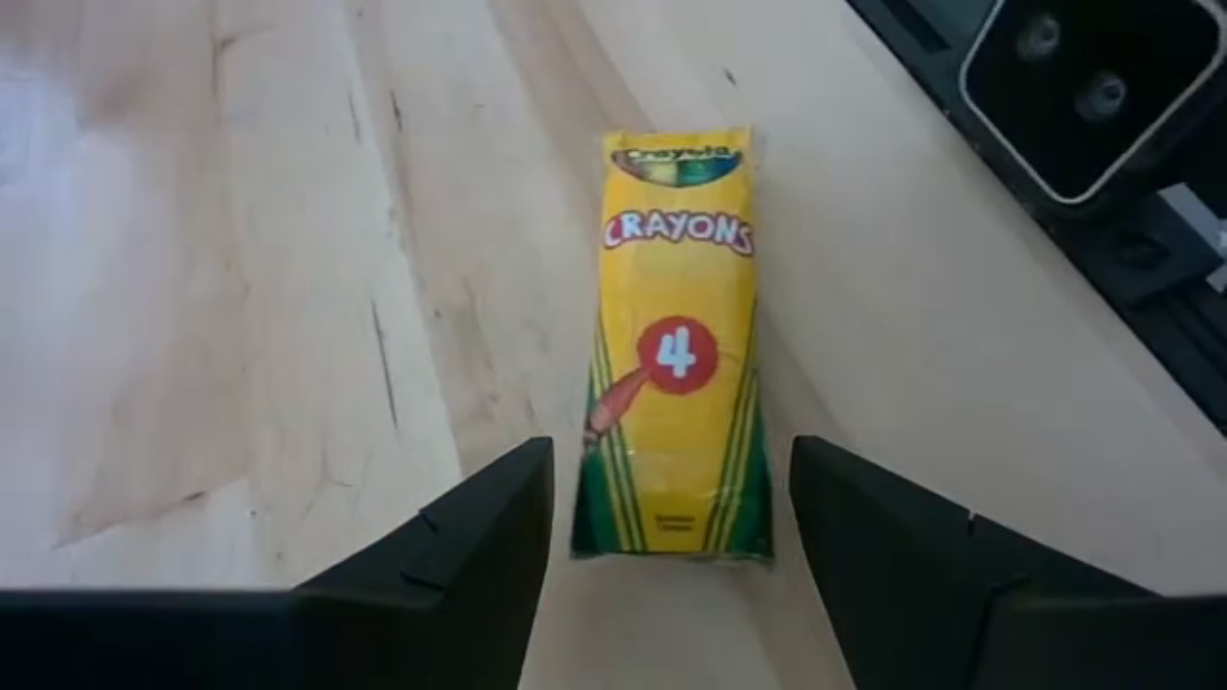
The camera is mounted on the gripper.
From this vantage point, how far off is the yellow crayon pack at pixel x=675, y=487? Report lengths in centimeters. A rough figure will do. 10 cm.
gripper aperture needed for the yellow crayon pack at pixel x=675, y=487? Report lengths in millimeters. 28 mm.
